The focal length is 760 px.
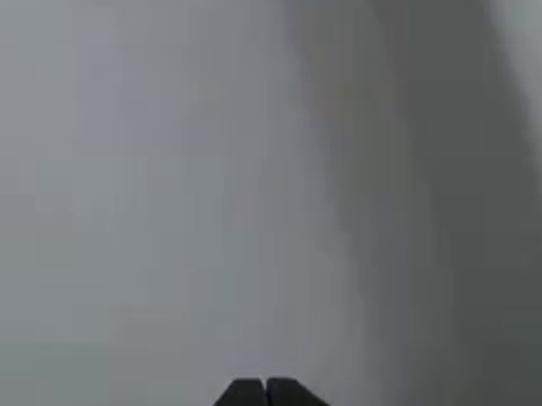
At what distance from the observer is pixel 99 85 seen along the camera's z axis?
138 millimetres

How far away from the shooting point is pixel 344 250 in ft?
0.43

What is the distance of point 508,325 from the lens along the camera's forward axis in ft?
0.41

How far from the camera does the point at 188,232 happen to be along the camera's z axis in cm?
13.5

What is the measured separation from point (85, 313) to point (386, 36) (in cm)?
7.2

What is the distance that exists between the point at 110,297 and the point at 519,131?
0.248 feet

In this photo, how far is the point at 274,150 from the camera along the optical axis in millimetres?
134

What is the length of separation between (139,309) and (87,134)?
1.32 inches

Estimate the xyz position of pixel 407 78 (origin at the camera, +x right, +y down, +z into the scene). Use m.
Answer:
(0.023, -0.021, 0.132)

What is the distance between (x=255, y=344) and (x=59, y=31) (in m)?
0.07

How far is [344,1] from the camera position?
135mm

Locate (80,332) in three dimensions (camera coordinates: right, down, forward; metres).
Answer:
(-0.035, 0.024, 0.136)

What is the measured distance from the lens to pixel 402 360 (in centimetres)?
12.8

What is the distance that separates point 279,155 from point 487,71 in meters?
0.04

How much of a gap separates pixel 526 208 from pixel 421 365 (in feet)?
0.10

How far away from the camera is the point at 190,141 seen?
136 millimetres

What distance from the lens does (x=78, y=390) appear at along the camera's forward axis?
13.5 centimetres

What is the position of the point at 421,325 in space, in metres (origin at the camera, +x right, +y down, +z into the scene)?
(0.025, 0.021, 0.128)
